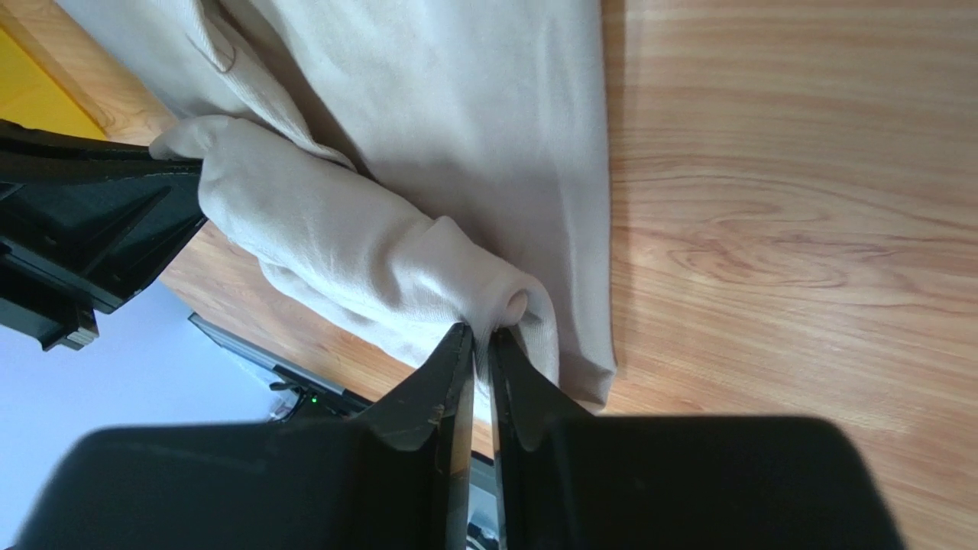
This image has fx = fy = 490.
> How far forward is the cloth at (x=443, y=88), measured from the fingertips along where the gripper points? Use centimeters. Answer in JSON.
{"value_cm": 5.5}
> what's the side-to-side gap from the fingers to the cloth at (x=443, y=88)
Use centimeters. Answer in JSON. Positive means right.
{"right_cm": -1.1}
